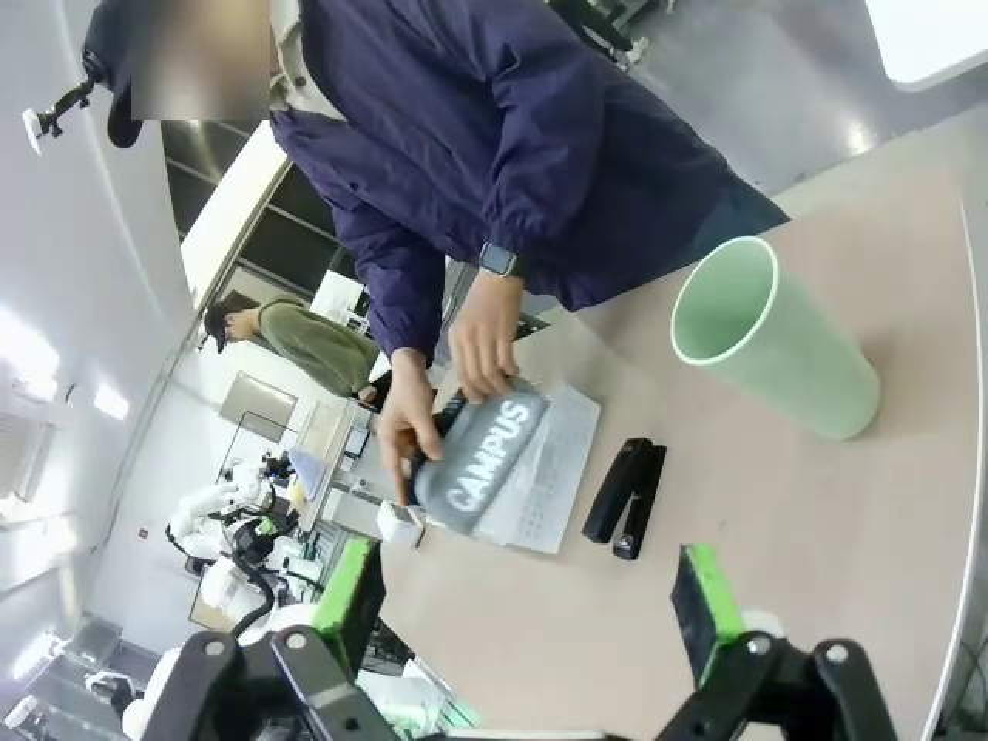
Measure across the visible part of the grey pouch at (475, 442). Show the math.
Real span ≈ 15.4 cm
Endpoints: (434, 516), (502, 396)
Apparent span = √((502 − 434)² + (516 − 396)²) = 138 px
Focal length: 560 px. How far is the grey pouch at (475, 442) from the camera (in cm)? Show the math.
Depth = focal length × real span ÷ apparent span = 560 × 15.4 ÷ 138 = 62.5 cm
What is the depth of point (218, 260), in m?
5.868
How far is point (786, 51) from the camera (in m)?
2.060
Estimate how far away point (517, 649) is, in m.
0.610
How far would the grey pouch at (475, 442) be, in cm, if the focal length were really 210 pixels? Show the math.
Depth = focal length × real span ÷ apparent span = 210 × 15.4 ÷ 138 = 23.4 cm
